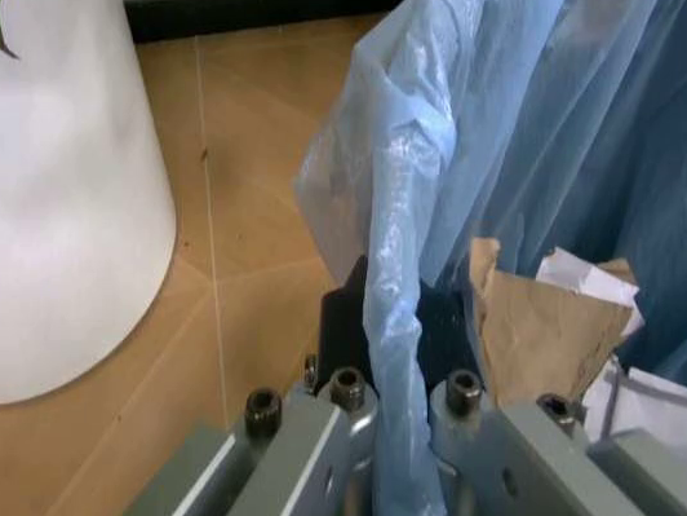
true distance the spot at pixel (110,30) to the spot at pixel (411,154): 407 mm
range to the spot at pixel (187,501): 67 mm
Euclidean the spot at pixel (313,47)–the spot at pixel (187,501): 815 mm
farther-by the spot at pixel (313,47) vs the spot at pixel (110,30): 416 mm
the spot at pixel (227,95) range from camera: 736 mm
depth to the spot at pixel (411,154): 92 mm
